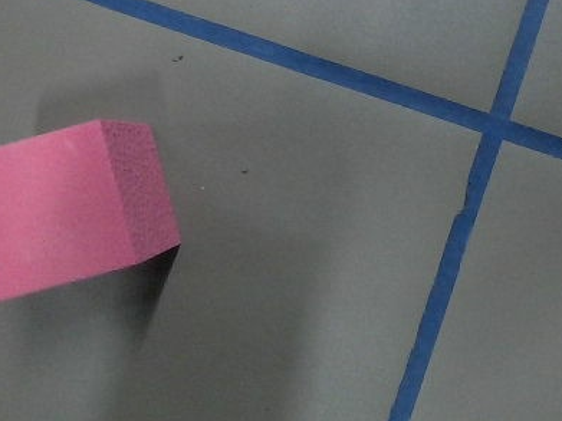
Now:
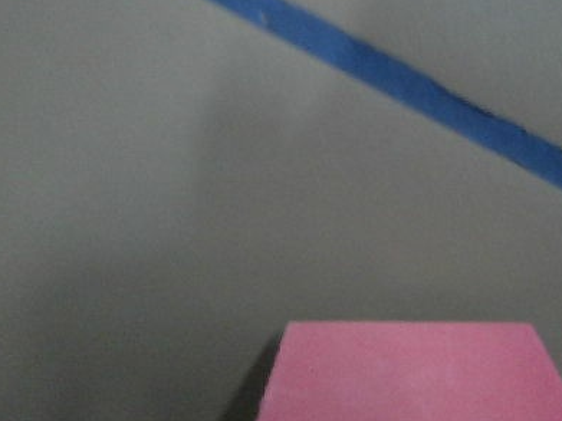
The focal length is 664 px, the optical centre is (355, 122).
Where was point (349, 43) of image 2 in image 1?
out of view
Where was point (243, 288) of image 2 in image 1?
out of view
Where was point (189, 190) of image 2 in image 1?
out of view
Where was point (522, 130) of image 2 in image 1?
out of view
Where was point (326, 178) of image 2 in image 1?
out of view
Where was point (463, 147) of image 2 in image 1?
out of view
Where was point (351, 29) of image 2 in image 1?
out of view
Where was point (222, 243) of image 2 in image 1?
out of view
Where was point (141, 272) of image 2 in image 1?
out of view
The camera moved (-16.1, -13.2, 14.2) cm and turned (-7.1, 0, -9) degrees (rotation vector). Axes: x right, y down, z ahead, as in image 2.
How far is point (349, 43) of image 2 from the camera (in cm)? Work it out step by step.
In image 1: out of view, so can't triangulate
Depth by eye ≈ 17.8 cm
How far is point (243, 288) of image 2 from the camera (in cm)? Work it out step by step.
In image 1: out of view, so can't triangulate
Depth by eye ≈ 18.5 cm
